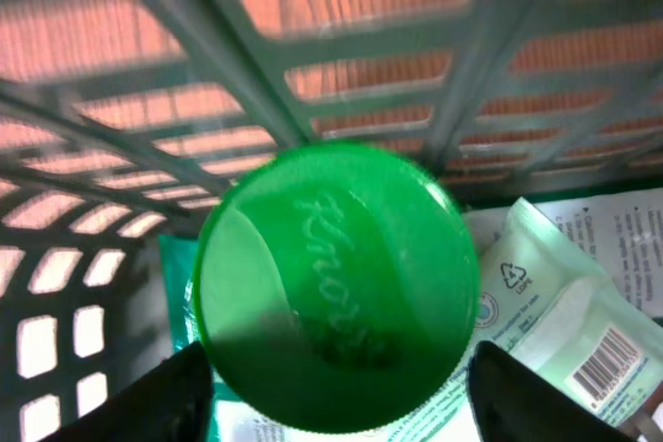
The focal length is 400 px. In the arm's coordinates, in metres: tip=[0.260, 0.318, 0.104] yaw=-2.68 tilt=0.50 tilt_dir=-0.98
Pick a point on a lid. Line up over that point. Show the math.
Lid: pixel (338, 264)
Going straight down, the gripper lands at: (335, 362)
Error right in the image ~ 0.001 m
Error up in the image ~ 0.024 m
Image right, in the arm's axes = (cos(yaw), sin(yaw)) = (cos(-2.68), sin(-2.68)) = (-0.895, -0.445)
Image up, in the arm's axes = (-sin(yaw), cos(yaw)) = (0.445, -0.895)
Move = error right * image right + error up * image up = 0.001 * (-0.895, -0.445) + 0.024 * (0.445, -0.895) = (0.010, -0.022) m
Goal = tip + move = (0.260, 0.318) + (0.010, -0.022) = (0.270, 0.296) m
Length of the move = sqrt(0.010**2 + (-0.022)**2) = 0.024 m
Lined up to begin with (within 0.02 m)? 0.024 >= 0.02, so no
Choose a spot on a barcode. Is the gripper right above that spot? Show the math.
Barcode: pixel (599, 375)
Going straight down, the gripper lands at: (335, 362)
Error right in the image ~ 0.093 m
Error up in the image ~ -0.020 m
Image right, in the arm's axes = (cos(yaw), sin(yaw)) = (cos(-2.68), sin(-2.68)) = (-0.895, -0.445)
Image up, in the arm's axes = (-sin(yaw), cos(yaw)) = (0.445, -0.895)
Move = error right * image right + error up * image up = 0.093 * (-0.895, -0.445) + (-0.020) * (0.445, -0.895) = (-0.092, -0.023) m
Goal = tip + move = (0.260, 0.318) + (-0.092, -0.023) = (0.168, 0.295) m
Length of the move = sqrt((-0.092)**2 + (-0.023)**2) = 0.095 m
Lined up (within 0.02 m)? 0.095 >= 0.02, so no
